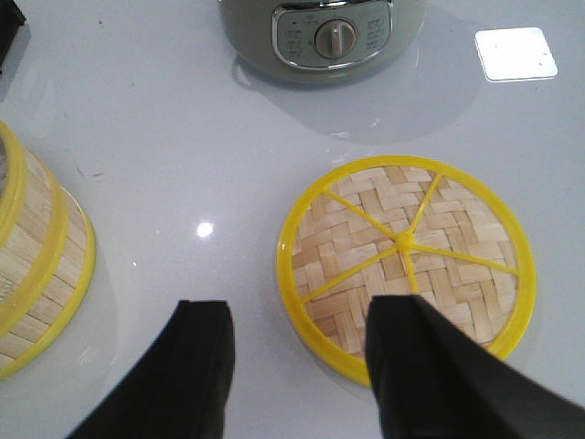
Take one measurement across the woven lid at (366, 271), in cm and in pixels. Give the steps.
True span ≈ 21.7 cm
Edge pixels: (281, 288), (526, 240)
Apparent span = √((526 - 281)² + (288 - 240)²) = 250 px
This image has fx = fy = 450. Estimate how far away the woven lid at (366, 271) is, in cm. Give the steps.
Distance from the camera = focal length × true span / apparent span = 450 × 21.7 / 250 = 39.1 cm
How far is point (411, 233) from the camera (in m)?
0.382
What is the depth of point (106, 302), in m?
0.415
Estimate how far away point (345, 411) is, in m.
0.353
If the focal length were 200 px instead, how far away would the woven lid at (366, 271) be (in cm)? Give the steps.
Distance from the camera = focal length × true span / apparent span = 200 × 21.7 / 250 = 17.4 cm
